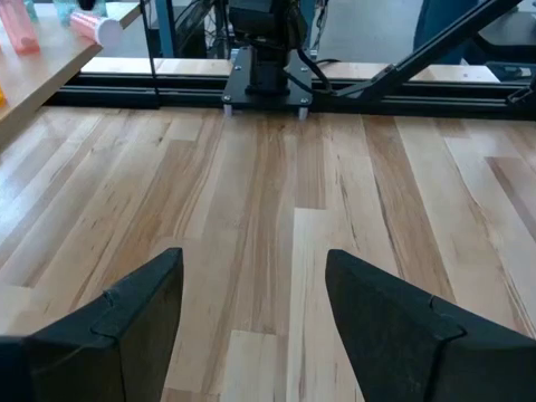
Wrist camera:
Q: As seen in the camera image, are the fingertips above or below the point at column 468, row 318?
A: Above.
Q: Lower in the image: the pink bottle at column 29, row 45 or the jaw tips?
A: The jaw tips.
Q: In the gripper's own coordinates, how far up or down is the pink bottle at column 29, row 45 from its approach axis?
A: Up by 8.1 cm.
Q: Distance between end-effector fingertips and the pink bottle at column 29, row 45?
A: About 34.2 cm.
